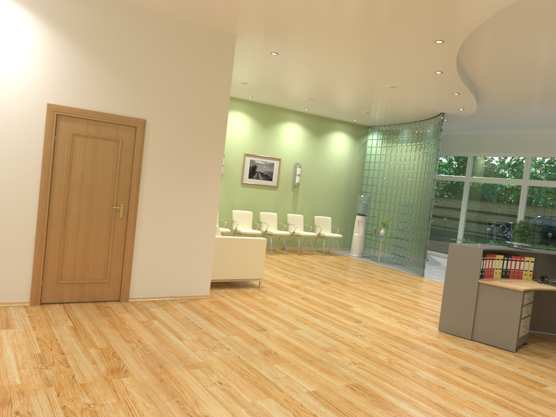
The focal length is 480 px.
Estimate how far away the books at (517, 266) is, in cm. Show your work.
Edge pixels: (518, 255), (515, 279)
Actual size ≈ 29.6 cm
Size in pixels = √((518 − 515)² + (279 − 255)²) = 24 px
Distance = focal length × actual size ÷ size in pixels = 480 × 29.6 ÷ 24 = 592.0 cm
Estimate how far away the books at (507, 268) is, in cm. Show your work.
Edge pixels: (509, 255), (506, 278)
Actual size ≈ 29.7 cm
Size in pixels = √((509 − 506)² + (278 − 255)²) = 23 px
Distance = focal length × actual size ÷ size in pixels = 480 × 29.7 ÷ 23 = 619.8 cm
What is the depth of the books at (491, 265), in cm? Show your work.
Edge pixels: (493, 253), (491, 278)
Actual size ≈ 30.4 cm
Size in pixels = √((493 − 491)² + (278 − 253)²) = 25 px
Distance = focal length × actual size ÷ size in pixels = 480 × 30.4 ÷ 25 = 583.7 cm
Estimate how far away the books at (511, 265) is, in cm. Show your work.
Edge pixels: (513, 255), (510, 278)
Actual size ≈ 29.5 cm
Size in pixels = √((513 − 510)² + (278 − 255)²) = 23 px
Distance = focal length × actual size ÷ size in pixels = 480 × 29.5 ÷ 23 = 615.7 cm
